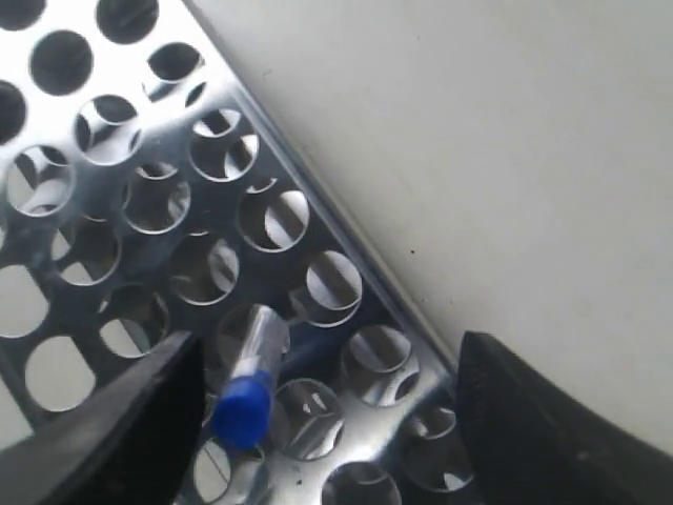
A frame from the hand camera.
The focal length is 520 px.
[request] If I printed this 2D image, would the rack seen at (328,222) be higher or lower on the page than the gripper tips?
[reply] Higher
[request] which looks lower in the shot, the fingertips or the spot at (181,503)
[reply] The spot at (181,503)
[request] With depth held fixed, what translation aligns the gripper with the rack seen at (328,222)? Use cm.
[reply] left by 0.1, up by 2.2
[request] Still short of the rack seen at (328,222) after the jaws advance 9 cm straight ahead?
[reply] No
